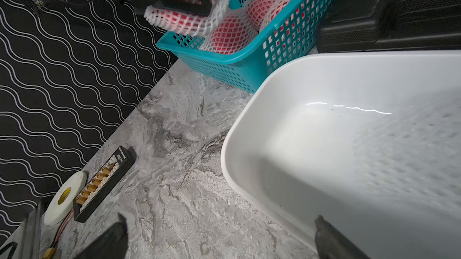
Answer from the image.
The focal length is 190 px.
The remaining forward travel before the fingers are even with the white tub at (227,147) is 10.7 cm.
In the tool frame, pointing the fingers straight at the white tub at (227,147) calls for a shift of 0.3 cm right and 2.1 cm down.
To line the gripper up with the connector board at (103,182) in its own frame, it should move 24.2 cm left and 18.0 cm down.
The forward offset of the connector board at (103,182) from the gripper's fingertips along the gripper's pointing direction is 23.0 cm.
